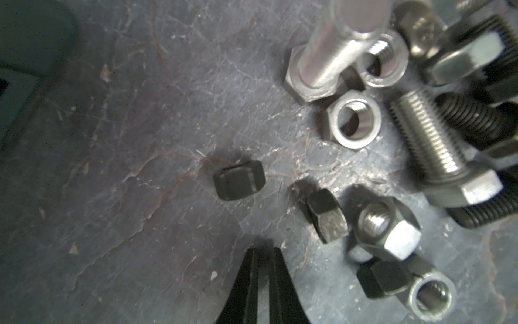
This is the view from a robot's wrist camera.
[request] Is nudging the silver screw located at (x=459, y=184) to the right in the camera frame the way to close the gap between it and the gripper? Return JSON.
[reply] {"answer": "no"}
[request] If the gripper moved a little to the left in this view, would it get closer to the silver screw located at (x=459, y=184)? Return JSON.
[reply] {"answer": "no"}
